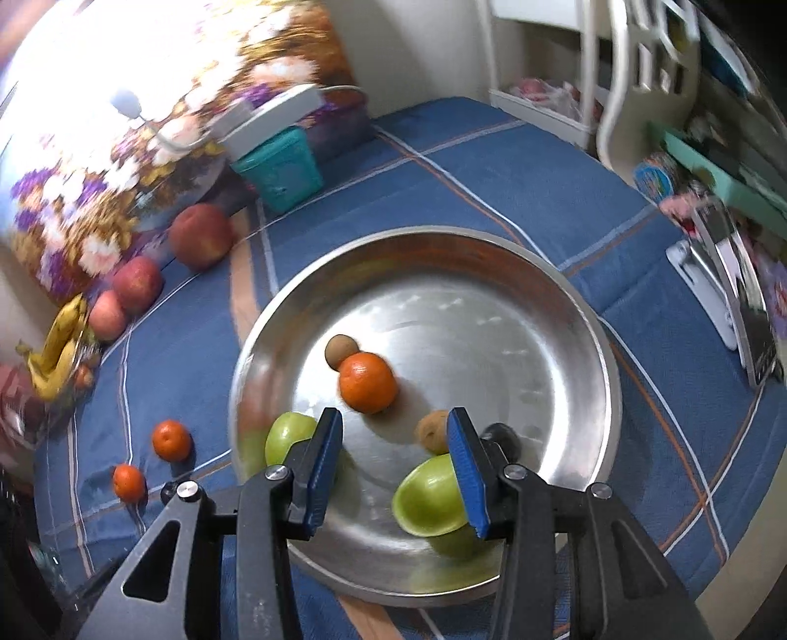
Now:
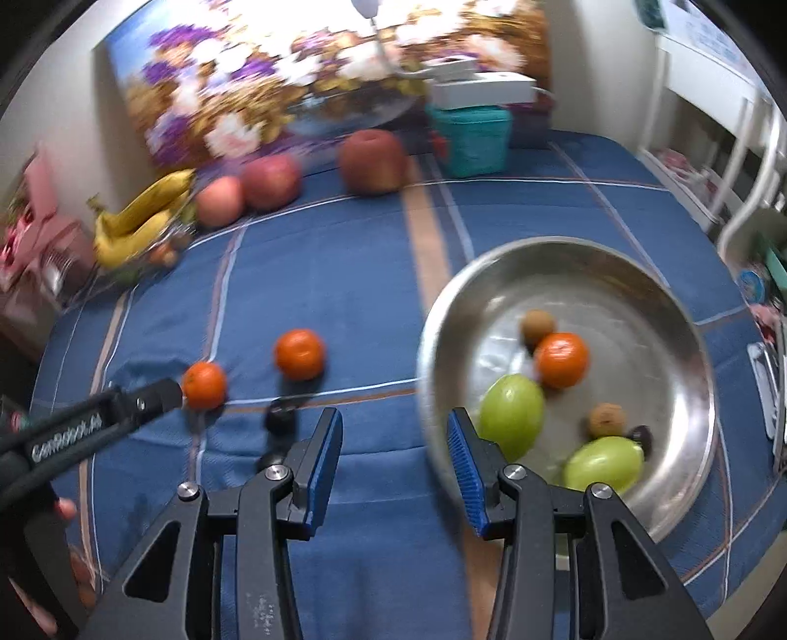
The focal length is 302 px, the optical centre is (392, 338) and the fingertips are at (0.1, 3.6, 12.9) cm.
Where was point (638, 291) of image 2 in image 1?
[468, 258]
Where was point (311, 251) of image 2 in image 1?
[169, 343]
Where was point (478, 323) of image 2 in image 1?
[283, 369]
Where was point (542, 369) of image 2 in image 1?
[344, 398]
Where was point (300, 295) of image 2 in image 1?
[169, 386]
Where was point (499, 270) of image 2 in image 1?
[289, 309]
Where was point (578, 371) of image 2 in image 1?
[384, 388]
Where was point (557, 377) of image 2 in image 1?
[362, 401]
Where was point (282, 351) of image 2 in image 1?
[155, 443]
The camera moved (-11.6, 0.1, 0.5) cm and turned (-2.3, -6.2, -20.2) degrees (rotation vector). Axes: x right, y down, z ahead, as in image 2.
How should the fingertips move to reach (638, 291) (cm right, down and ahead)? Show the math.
Same point in image 1: (468, 258)
Lens distortion: too large to triangulate
Estimated depth ≈ 19.0 cm
Right of the camera ≈ 20.8 cm
Down from the camera ≈ -4.0 cm
Offset = (right, down, depth) - fingertips = (20.8, -4.0, 19.0) - (0.1, 3.6, 12.9) = (20.7, -7.6, 6.1) cm
Would closing now pinch that exact spot? no
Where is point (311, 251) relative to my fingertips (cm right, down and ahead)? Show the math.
Same point in image 1: (169, 343)
Lens distortion: too large to triangulate
Estimated depth ≈ 27.9 cm
Right of the camera ≈ -7.9 cm
Down from the camera ≈ -8.4 cm
Offset = (right, down, depth) - fingertips = (-7.9, -8.4, 27.9) - (0.1, 3.6, 12.9) = (-8.0, -12.0, 15.0) cm
Would closing now pinch that exact spot? no
